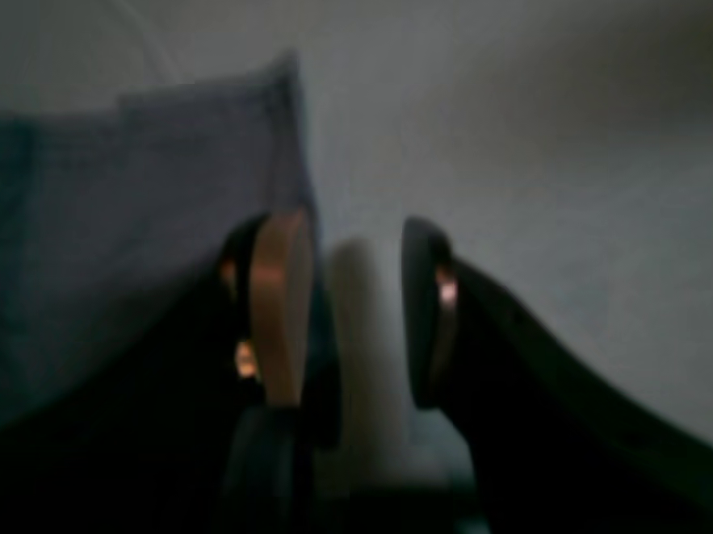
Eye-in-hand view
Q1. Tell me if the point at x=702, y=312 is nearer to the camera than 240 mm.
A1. yes

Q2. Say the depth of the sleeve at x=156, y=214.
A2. roughly 6.1 in

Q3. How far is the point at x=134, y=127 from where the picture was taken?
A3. roughly 6.6 in

